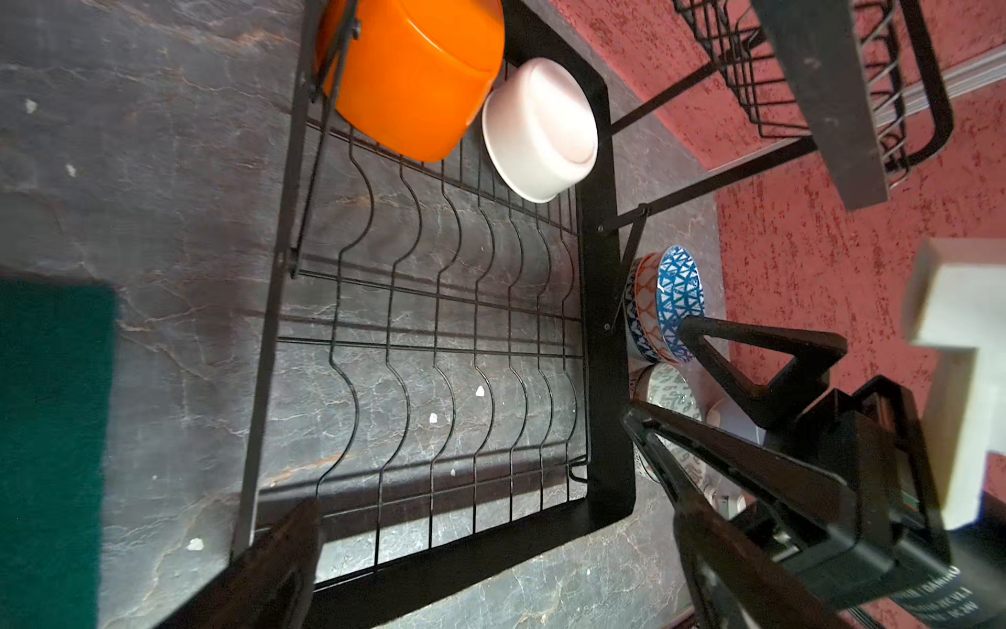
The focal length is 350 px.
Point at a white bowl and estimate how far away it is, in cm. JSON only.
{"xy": [539, 127], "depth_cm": 28.2}
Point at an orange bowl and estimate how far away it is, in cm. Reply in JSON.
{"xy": [424, 57], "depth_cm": 19.8}
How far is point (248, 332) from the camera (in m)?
0.206
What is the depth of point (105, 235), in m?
0.174
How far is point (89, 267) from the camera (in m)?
0.170
